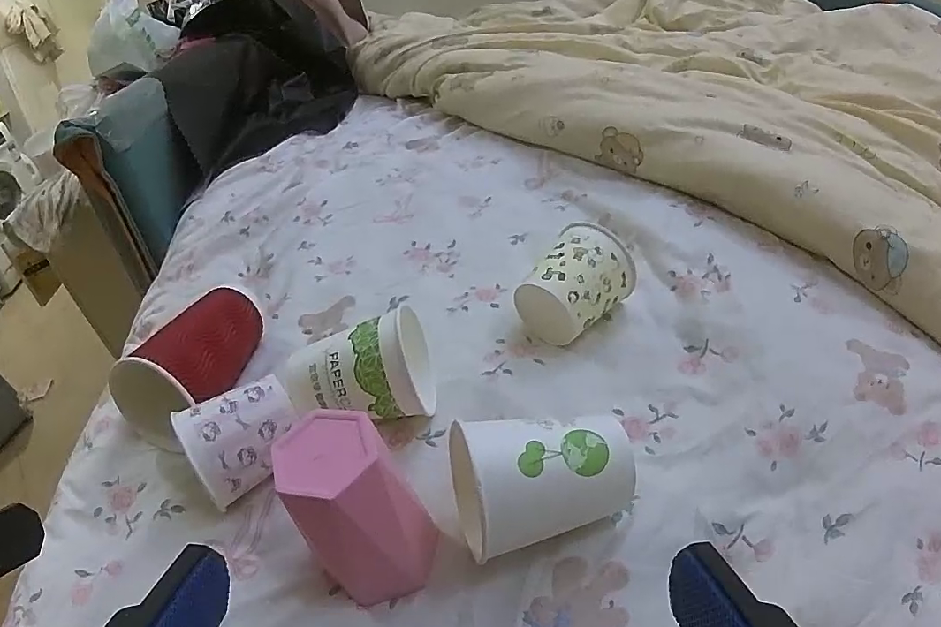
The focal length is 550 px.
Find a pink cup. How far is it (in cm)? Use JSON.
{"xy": [345, 494], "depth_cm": 21.8}
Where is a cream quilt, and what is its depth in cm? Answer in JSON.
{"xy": [869, 136], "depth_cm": 40.9}
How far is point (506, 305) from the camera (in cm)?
42.1
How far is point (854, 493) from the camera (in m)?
0.242
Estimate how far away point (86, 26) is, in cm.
207.8
